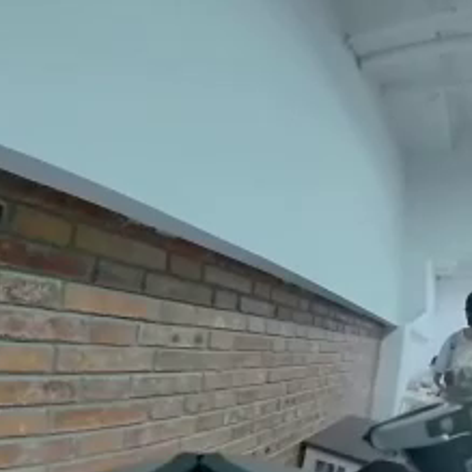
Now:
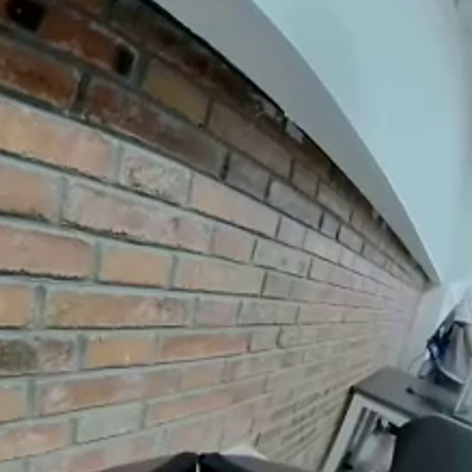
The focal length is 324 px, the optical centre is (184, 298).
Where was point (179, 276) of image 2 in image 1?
[62, 363]
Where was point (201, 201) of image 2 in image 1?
[75, 302]
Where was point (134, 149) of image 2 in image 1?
[10, 274]
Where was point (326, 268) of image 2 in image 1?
[231, 337]
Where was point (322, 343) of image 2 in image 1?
[245, 405]
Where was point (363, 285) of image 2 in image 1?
[287, 345]
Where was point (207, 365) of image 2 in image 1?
[105, 434]
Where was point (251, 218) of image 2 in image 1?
[129, 308]
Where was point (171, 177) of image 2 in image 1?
[44, 289]
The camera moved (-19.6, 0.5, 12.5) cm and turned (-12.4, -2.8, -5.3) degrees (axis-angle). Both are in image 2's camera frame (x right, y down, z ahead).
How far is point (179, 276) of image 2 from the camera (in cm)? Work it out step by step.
Match in image 1: (62, 363)
Lens distortion: too large to triangulate
Depth: about 47.4 cm
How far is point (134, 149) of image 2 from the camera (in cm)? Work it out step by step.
Match in image 1: (10, 274)
Lens distortion: too large to triangulate
Depth: about 36.8 cm
